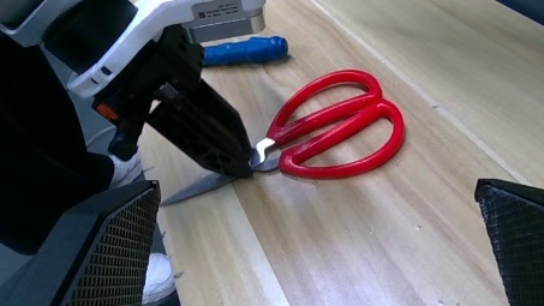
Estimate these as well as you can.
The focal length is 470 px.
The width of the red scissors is 3.7 inches.
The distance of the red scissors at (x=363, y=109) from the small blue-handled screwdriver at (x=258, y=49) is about 4.4 inches.
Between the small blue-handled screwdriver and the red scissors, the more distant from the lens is the small blue-handled screwdriver.
